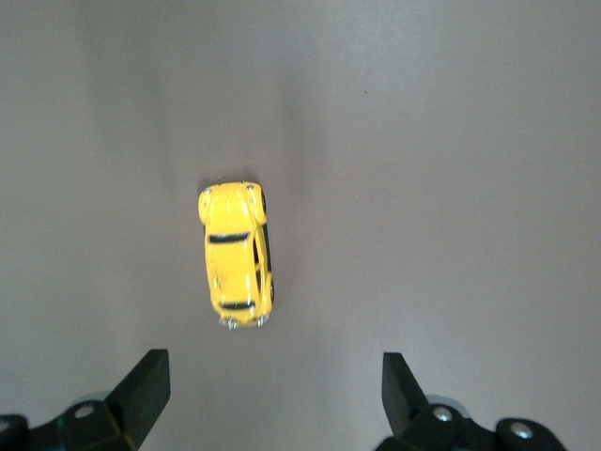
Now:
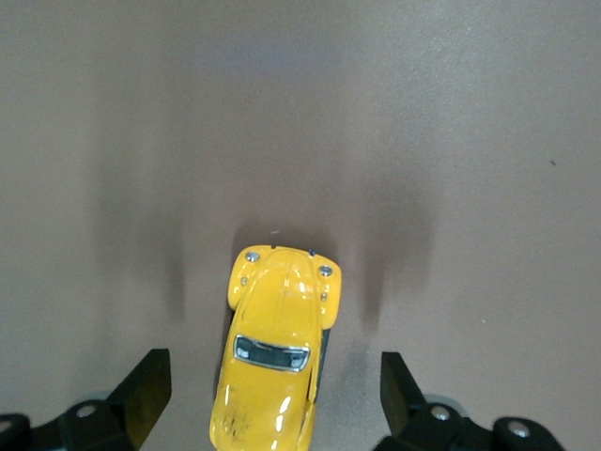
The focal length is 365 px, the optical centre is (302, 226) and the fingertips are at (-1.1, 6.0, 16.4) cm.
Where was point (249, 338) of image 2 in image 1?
[215, 234]
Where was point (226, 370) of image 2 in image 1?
[207, 255]
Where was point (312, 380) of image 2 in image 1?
[258, 249]
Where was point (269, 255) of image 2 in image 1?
[217, 188]
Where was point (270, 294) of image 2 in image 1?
[221, 207]
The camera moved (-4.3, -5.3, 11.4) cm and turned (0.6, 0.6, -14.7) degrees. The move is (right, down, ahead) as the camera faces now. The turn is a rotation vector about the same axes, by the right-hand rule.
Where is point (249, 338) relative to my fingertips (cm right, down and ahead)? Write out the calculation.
Same point in image 1: (215, 234)
Lens distortion: small
Corrected for the turn = (215, 234) rotated by (-0.6, -0.6, 14.7) degrees = (211, 215)
Parallax in y = 215 - 338 = -123 px
Pixels from centre = 215 - 226 = -11 px
Depth = (focal length · move down - pixels from centre · move ahead) / parallax = (365 · (-5.3) - (-11) · 11.4) / (-123) = (-1934.5 - (-125.4)) / (-123) = -1809.1 / (-123) = 14.7 cm
Right of the camera = (x - centre x) · depth / focal length = (249 - 302) · 14.7 / 365 = -2.1 cm
Down from the camera = (y - centre y) · depth / focal length = (338 - 226) · 14.7 / 365 = 4.5 cm
From the fingertips = (right, down, depth) - fingertips = (-2.1, 4.5, 14.7) - (-1.1, 6.0, 16.4) = (-1.0, -1.5, -1.7) cm
Is that point where the fingertips would close? maybe
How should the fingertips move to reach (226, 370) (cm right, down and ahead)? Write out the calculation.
Same point in image 1: (207, 255)
Lens distortion: small
Corrected for the turn = (207, 255) rotated by (-0.6, -0.6, 14.7) degrees = (198, 233)
Parallax in y = 233 - 370 = -137 px
Pixels from centre = 233 - 226 = 7 px
Depth = (focal length · move down - pixels from centre · move ahead) / parallax = (365 · (-5.3) - 7 · 11.4) / (-137) = (-1934.5 - 79.8) / (-137) = -2014.3 / (-137) = 14.7 cm
Right of the camera = (x - centre x) · depth / focal length = (226 - 302) · 14.7 / 365 = -3.1 cm
Down from the camera = (y - centre y) · depth / focal length = (370 - 226) · 14.7 / 365 = 5.8 cm
From the fingertips = (right, down, depth) - fingertips = (-3.1, 5.8, 14.7) - (-1.1, 6.0, 16.4) = (-2.0, -0.2, -1.7) cm
Is that point where the fingertips would close? maybe
